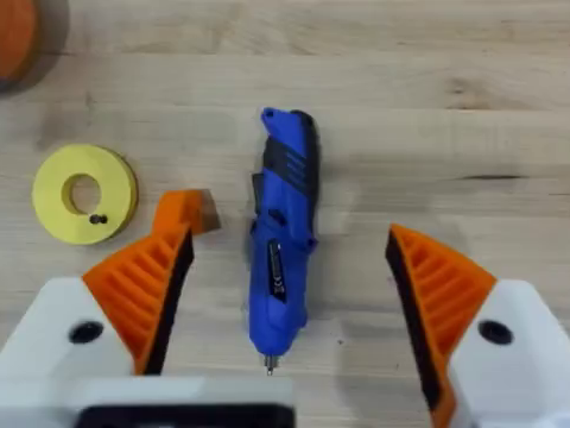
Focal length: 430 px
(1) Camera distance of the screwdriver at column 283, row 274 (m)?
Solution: 0.347 m
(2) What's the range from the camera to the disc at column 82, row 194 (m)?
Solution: 0.391 m
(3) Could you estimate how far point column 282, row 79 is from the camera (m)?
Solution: 0.382 m
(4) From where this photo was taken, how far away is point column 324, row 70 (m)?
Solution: 0.380 m
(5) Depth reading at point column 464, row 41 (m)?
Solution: 0.375 m
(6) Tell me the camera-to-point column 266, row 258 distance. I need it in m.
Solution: 0.348 m
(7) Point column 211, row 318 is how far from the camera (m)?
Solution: 0.394 m
